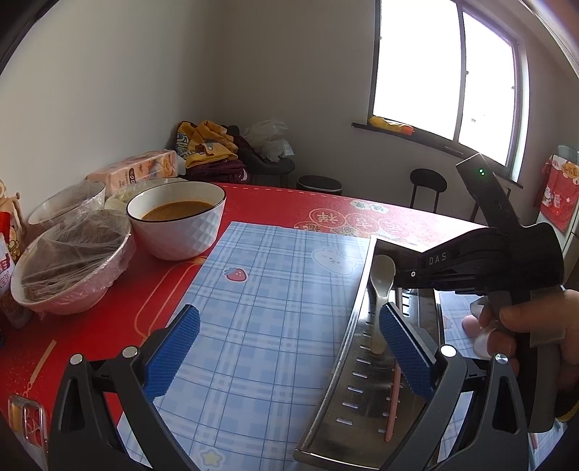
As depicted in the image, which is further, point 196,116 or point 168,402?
point 196,116

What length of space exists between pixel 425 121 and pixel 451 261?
1445 millimetres

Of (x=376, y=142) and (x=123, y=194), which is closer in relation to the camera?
(x=123, y=194)

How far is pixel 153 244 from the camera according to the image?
0.803 ft

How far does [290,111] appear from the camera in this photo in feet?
3.469

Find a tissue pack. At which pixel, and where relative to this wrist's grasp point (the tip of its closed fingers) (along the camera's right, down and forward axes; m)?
[138, 170], offset (-0.372, -0.209, 0.313)

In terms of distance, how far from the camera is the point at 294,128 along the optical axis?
1102 mm

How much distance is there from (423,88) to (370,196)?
84.6cm

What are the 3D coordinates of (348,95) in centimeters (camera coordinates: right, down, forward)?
(32.6, -78.3, 98.6)

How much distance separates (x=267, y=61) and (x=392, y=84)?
2.476 feet

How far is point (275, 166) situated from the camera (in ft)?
3.134

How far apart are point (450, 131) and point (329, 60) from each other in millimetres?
932

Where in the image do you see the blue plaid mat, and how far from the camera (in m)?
[261, 290], 0.252 m

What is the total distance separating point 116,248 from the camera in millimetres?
179

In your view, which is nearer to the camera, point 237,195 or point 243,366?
point 243,366

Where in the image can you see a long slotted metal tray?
(347, 362)

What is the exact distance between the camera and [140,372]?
56 mm

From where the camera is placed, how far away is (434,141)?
106.9 cm

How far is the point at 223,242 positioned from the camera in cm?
32.7

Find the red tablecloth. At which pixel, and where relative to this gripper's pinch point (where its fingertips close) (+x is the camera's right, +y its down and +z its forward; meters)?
[109, 326], offset (-0.193, 0.058, 0.040)

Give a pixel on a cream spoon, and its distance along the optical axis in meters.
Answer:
(382, 275), 0.268 meters

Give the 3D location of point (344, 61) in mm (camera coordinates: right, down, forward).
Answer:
(308, -969, 890)

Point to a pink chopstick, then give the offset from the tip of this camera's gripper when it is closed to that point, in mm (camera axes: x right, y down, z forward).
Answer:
[393,406], offset (90, 106, 4)
